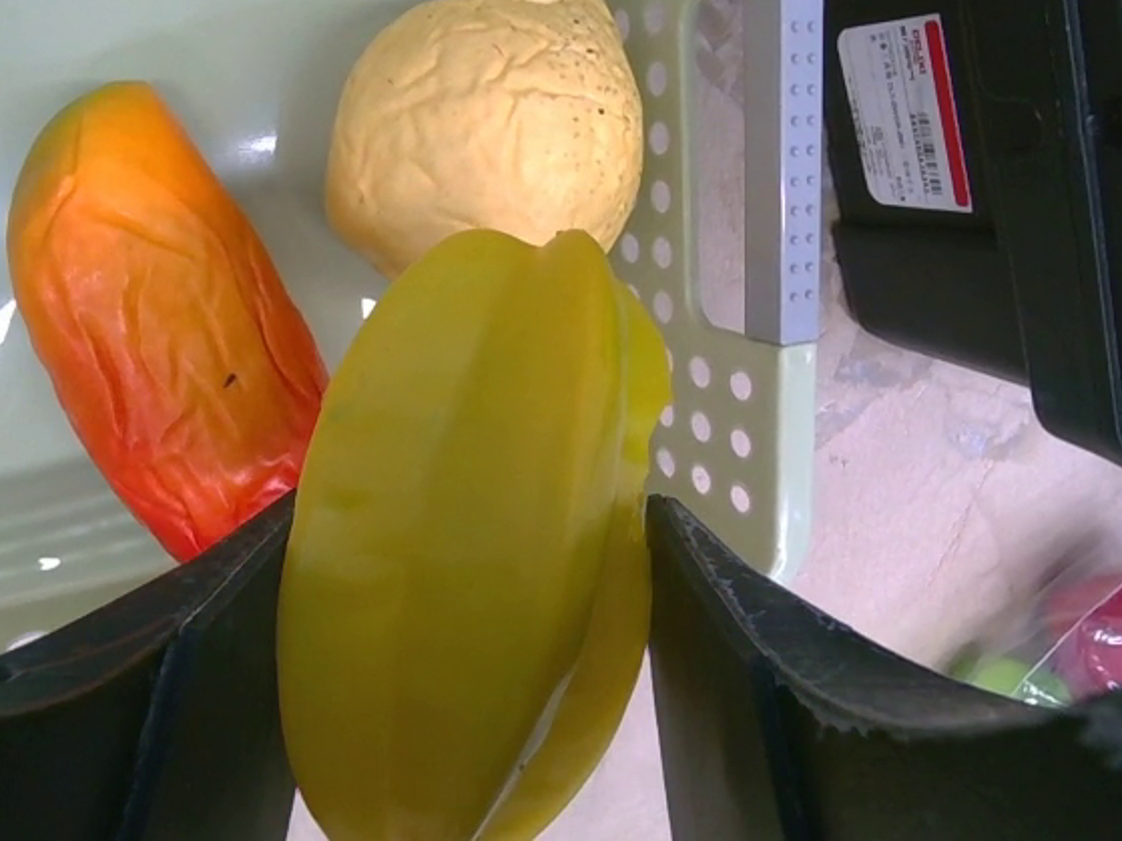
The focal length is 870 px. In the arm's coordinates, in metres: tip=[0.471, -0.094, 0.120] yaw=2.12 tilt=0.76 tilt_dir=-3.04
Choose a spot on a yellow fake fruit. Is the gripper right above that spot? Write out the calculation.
Yellow fake fruit: pixel (464, 601)
Spot straight below the gripper: (488, 506)
Error right in the image ≈ -0.018 m
Error up in the image ≈ 0.003 m
Image right, in the arm's axes = (cos(yaw), sin(yaw)) = (cos(2.12), sin(2.12)) = (-0.522, 0.853)
Image up, in the arm's axes = (-sin(yaw), cos(yaw)) = (-0.853, -0.522)
Move = error right · image right + error up · image up = -0.018 · (-0.522, 0.853) + 0.003 · (-0.853, -0.522) = (0.007, -0.017) m
Goal = tip + move = (0.471, -0.094) + (0.007, -0.017) = (0.478, -0.111) m
Length of the move = √(0.007² + (-0.017)²) = 0.018 m
Lined up (within 0.02 m)? 0.018 < 0.02, so yes
